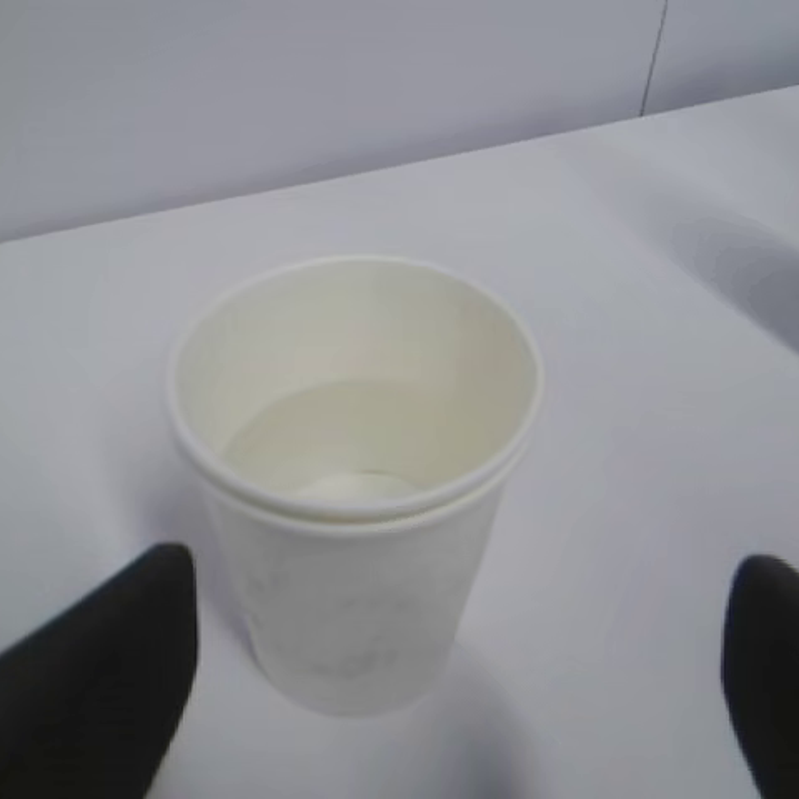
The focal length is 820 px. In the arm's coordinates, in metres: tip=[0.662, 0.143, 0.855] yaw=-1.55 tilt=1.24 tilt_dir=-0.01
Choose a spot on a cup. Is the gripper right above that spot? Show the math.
Cup: at (355, 550)
Where the gripper would land: below the picture
Offset right in the picture ≈ -0.018 m
Offset up in the picture ≈ 0.013 m
Picture right, in the arm's axes = (cos(yaw), sin(yaw)) = (cos(-1.55), sin(-1.55)) = (0.021, -1.000)
Picture up, in the arm's axes = (-sin(yaw), cos(yaw)) = (1.000, 0.021)
Move = offset right * picture right + offset up * picture up = -0.018 * (0.021, -1.000) + 0.013 * (1.000, 0.021) = (0.013, 0.018) m
Goal = tip + move = (0.662, 0.143) + (0.013, 0.018) = (0.675, 0.161) m
Distance to move = sqrt(0.013^2 + 0.018^2) = 0.022 m
Lined up (within 0.02 m)? 0.022 >= 0.02, so no
